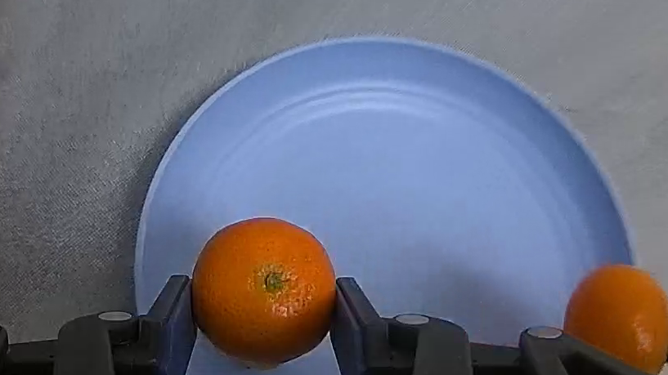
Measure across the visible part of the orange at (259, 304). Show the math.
Real span ≈ 3.3 cm
Edge pixels: (246, 362), (279, 219)
Apparent span = √((279 − 246)² + (362 − 219)²) = 147 px
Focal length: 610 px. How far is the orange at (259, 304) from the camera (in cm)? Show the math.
Depth = focal length × real span / apparent span = 610 × 3.3 / 147 = 13.7 cm
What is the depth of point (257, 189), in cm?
23.2
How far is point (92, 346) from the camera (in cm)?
8.9
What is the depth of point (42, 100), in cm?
24.8
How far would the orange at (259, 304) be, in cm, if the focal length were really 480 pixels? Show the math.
Depth = focal length × real span / apparent span = 480 × 3.3 / 147 = 10.8 cm
